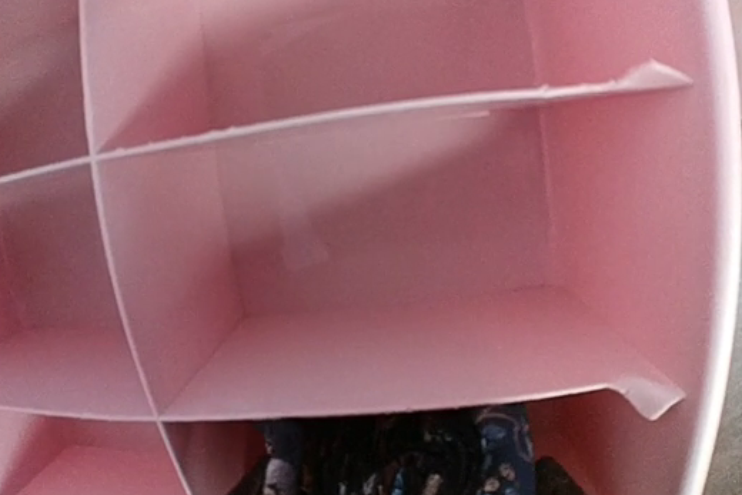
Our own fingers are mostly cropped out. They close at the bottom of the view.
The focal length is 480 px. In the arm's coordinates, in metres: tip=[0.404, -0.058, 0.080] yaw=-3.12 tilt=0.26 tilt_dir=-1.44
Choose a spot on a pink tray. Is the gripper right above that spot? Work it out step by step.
Pink tray: at (264, 169)
Where the gripper would land: (406, 483)
Offset right in the picture ≈ -0.048 m
Offset up in the picture ≈ 0.063 m
Picture right, in the arm's axes = (cos(yaw), sin(yaw)) = (cos(-3.12), sin(-3.12)) = (-1.000, -0.022)
Picture up, in the arm's axes = (-sin(yaw), cos(yaw)) = (0.022, -1.000)
Move = offset right · picture right + offset up · picture up = -0.048 · (-1.000, -0.022) + 0.063 · (0.022, -1.000) = (0.049, -0.062) m
Target = tip + move = (0.404, -0.058) + (0.049, -0.062) = (0.453, -0.120) m
Length of the move = √(0.049² + (-0.062)²) = 0.079 m
Lined up (within 0.02 m)? 0.079 ≥ 0.02, so no
